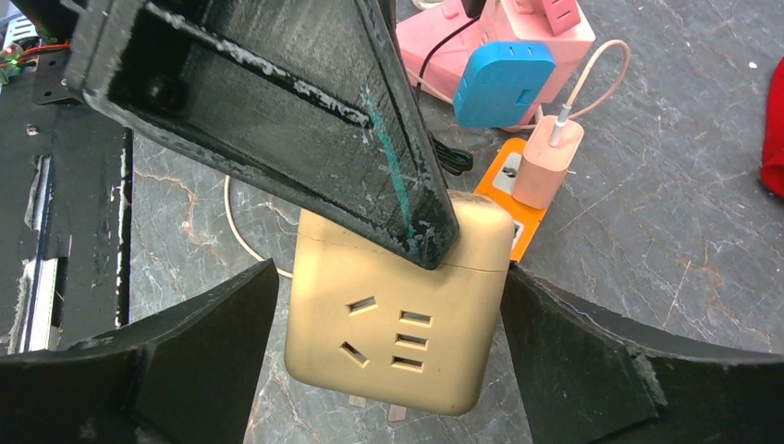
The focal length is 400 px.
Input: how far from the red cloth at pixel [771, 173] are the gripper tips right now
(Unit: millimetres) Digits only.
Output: 320
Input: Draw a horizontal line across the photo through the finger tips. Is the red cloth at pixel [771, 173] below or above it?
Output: above
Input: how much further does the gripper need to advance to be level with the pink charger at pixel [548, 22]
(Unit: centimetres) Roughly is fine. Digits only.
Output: 18
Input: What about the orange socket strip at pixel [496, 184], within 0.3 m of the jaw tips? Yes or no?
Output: yes
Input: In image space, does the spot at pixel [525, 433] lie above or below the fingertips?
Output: below
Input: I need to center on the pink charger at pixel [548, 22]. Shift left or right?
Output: right
